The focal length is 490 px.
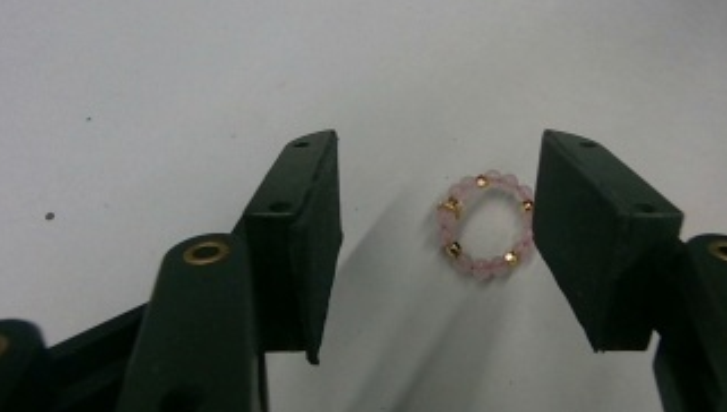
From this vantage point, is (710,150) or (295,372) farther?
(710,150)

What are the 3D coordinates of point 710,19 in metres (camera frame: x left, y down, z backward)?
(-0.122, -0.066, -0.161)

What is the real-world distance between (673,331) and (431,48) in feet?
0.364

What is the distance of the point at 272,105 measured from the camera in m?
0.141

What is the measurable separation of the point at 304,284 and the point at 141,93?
96 mm

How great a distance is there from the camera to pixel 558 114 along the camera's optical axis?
0.140m

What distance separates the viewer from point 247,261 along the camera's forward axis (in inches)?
2.83

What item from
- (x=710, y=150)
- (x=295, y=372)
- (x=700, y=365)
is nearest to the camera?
(x=700, y=365)

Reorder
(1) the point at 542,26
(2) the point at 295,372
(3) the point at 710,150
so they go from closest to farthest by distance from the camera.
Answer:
(2) the point at 295,372 < (3) the point at 710,150 < (1) the point at 542,26

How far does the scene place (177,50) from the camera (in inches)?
5.95

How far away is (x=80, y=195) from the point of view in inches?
5.01

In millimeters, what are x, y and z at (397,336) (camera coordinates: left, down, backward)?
(-8, 29, -110)

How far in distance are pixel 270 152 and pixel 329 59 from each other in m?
0.037

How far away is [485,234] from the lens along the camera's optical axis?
0.121 meters

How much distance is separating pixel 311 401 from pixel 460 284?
0.138ft

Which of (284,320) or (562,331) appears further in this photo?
(562,331)

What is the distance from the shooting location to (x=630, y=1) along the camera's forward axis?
16.5cm

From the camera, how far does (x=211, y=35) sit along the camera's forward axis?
6.09 inches

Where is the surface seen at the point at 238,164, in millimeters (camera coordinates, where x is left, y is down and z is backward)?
(32, -11, -132)

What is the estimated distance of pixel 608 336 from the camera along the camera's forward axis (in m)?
0.076

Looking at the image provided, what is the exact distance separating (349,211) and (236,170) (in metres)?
0.032

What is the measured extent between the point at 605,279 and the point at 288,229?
0.162 feet

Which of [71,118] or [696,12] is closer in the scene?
[71,118]
